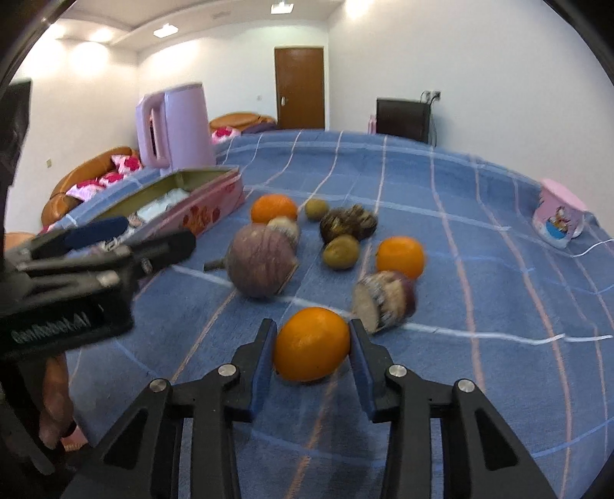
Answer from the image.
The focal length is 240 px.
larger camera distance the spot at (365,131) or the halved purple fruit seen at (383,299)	The spot at (365,131)
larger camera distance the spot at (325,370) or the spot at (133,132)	The spot at (133,132)
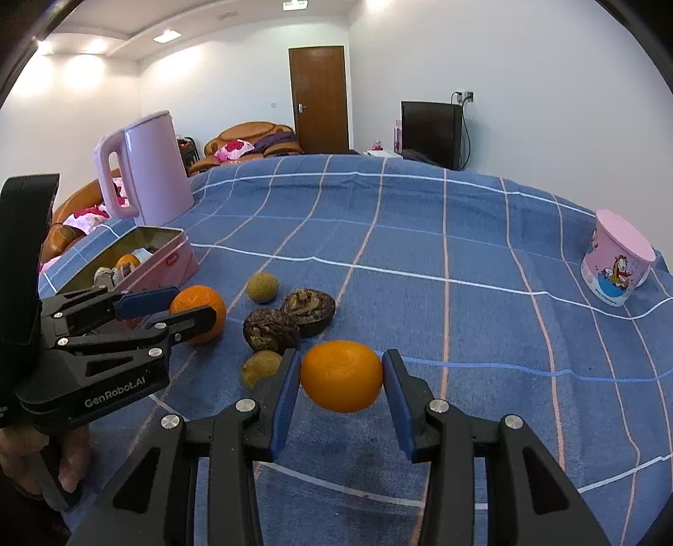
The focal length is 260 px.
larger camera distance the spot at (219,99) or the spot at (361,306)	The spot at (219,99)
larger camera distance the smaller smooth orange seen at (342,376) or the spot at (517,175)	The spot at (517,175)
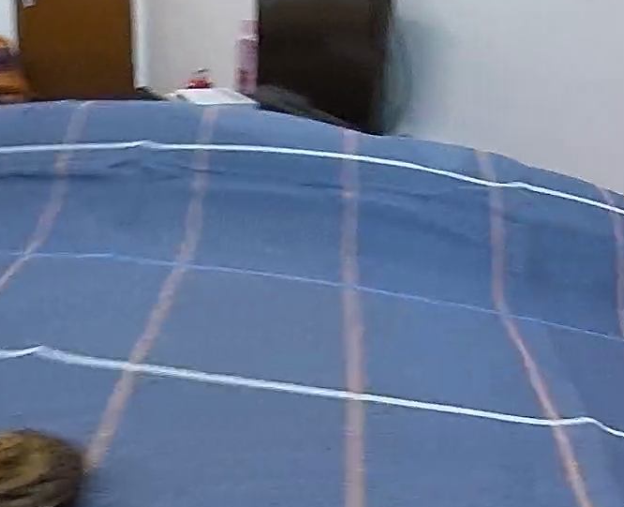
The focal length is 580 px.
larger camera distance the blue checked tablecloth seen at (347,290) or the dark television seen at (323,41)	The dark television
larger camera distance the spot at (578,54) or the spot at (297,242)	The spot at (578,54)
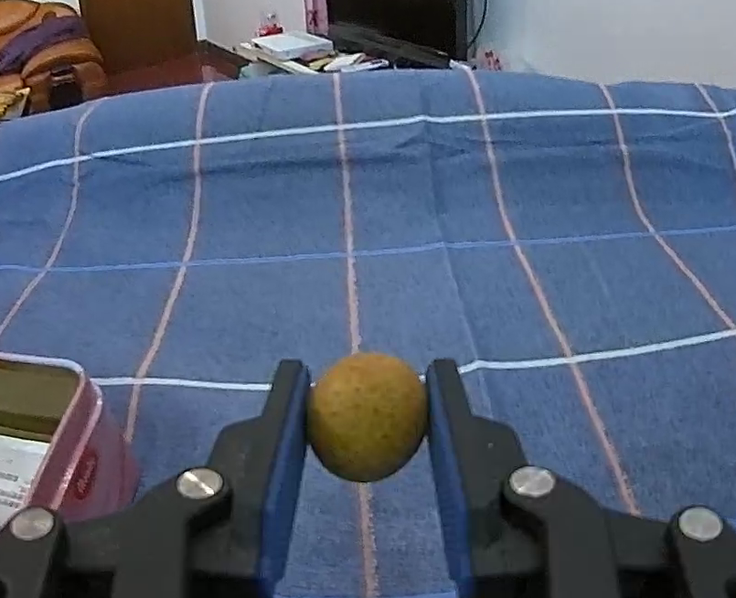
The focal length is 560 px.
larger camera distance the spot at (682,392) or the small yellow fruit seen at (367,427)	The spot at (682,392)
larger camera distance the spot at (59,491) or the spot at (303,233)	The spot at (303,233)
